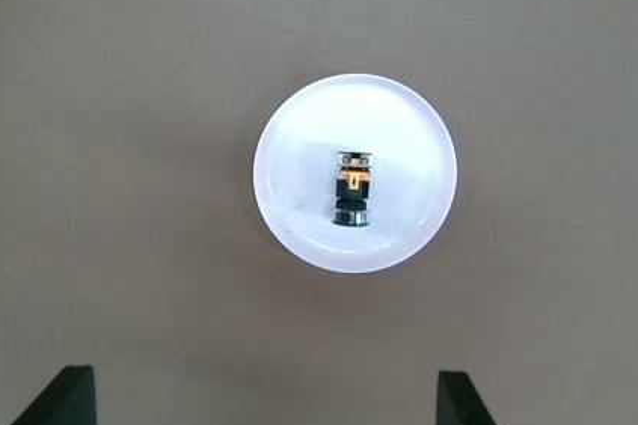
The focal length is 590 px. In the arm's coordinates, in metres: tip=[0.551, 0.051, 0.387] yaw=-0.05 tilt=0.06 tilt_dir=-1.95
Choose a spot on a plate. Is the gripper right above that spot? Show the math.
Plate: at (290, 184)
Going straight down, the gripper lands at: (301, 167)
Error right in the picture: about -0.011 m
Error up in the picture: about -0.017 m
Picture right, in the arm's axes = (cos(yaw), sin(yaw)) = (cos(-0.05), sin(-0.05)) = (0.999, -0.050)
Picture up, in the arm's axes = (-sin(yaw), cos(yaw)) = (0.050, 0.999)
Move = error right * picture right + error up * picture up = -0.011 * (0.999, -0.050) + (-0.017) * (0.050, 0.999) = (-0.012, -0.016) m
New position = tip + move = (0.551, 0.051) + (-0.012, -0.016) = (0.539, 0.035) m
Length of the move = sqrt((-0.012)^2 + (-0.016)^2) = 0.02000 m
Lined up (within 0.02 m)? 0.02000 >= 0.02, so no
